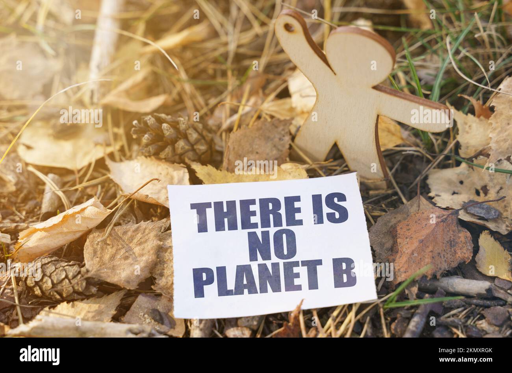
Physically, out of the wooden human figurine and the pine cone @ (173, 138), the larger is the wooden human figurine.
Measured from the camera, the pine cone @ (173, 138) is 26.2cm away.
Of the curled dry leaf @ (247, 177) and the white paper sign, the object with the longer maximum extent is the white paper sign.
